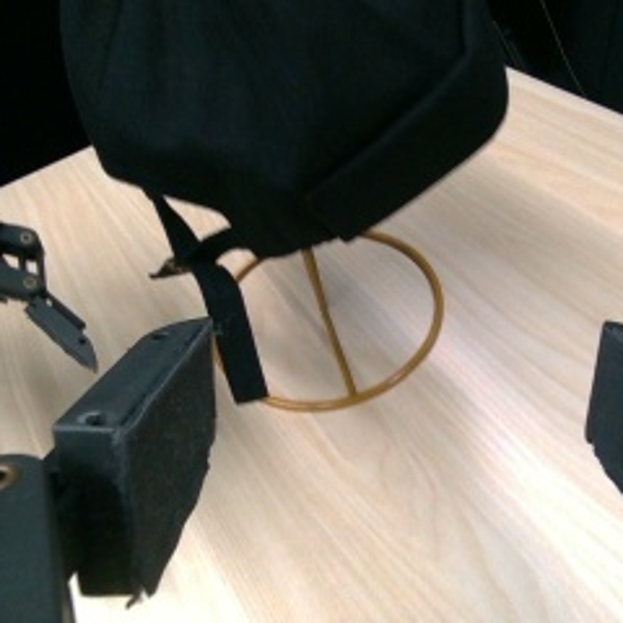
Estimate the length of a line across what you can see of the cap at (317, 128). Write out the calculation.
Physical span ≈ 15.7 cm
Edges: (84, 128), (497, 128)
Apparent span = 497 − 84 = 413 px
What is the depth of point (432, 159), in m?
0.203
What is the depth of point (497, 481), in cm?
29.3
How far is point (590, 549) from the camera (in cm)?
26.5
